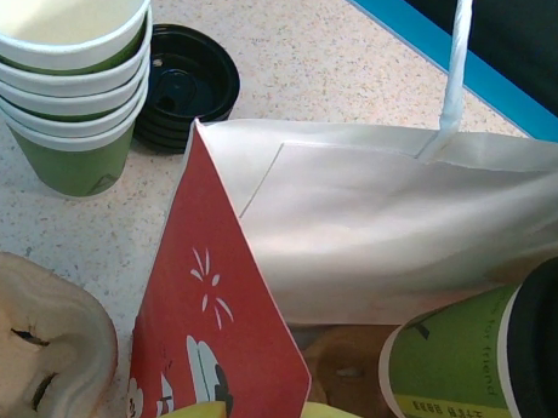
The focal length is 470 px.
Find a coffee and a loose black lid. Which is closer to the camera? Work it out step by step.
Coffee: pixel (472, 374), depth ≈ 17.8 cm
Loose black lid: pixel (187, 84), depth ≈ 36.1 cm
Compare the depths: 17.8 < 36.1
Closer to the camera: coffee
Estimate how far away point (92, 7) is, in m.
0.20
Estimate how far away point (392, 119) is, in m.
0.46
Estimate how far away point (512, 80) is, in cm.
52.8
